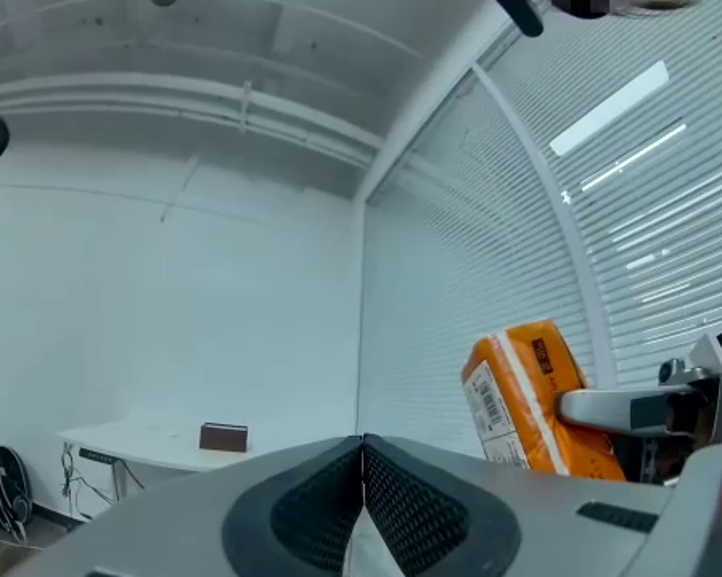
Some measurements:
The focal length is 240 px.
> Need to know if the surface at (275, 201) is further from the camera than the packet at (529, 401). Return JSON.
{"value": true}
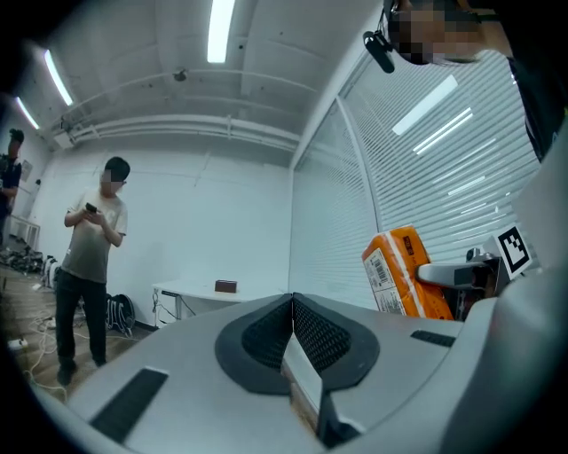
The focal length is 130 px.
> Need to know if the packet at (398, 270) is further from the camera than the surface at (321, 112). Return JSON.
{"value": false}
